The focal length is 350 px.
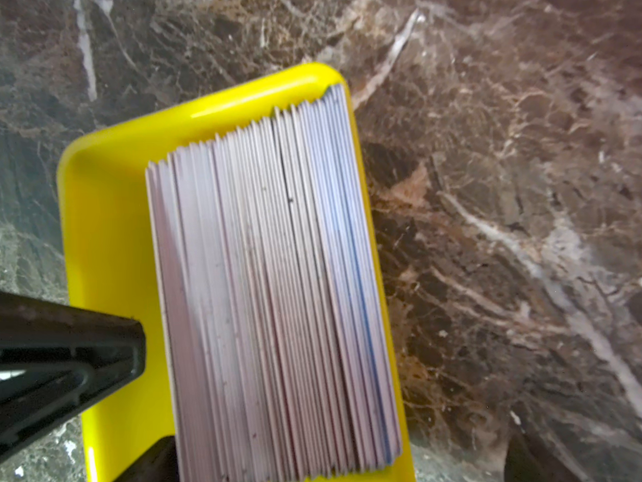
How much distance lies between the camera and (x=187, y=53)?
6.21 inches

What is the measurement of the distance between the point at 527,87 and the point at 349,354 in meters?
0.106

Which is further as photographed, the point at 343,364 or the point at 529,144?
the point at 529,144

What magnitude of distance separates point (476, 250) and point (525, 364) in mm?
39

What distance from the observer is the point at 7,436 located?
87 millimetres

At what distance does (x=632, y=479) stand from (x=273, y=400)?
0.379 ft

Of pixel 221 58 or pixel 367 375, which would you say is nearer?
pixel 367 375

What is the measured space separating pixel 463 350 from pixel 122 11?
0.651ft

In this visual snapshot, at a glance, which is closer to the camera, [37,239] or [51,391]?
[51,391]

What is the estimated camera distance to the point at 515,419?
0.366 feet

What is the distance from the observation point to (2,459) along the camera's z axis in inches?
3.42

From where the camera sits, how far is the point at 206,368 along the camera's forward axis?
0.091 metres

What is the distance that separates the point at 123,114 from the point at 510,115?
161mm

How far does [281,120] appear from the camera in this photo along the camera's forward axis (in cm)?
9.2

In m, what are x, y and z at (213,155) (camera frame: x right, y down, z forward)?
(-0.028, -0.021, 0.096)

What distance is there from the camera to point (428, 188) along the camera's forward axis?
0.411 ft

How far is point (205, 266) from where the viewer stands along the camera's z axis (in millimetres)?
94

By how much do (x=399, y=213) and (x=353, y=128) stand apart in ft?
0.156

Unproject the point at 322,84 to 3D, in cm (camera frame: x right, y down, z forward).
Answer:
(0.1, -3.9, 9.6)

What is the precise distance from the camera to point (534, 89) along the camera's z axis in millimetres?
118

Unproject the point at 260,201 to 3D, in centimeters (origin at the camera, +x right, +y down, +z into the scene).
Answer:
(-1.5, -0.9, 9.1)

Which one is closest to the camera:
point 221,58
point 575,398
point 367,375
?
point 367,375

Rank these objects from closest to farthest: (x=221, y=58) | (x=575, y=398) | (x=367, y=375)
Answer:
(x=367, y=375), (x=575, y=398), (x=221, y=58)
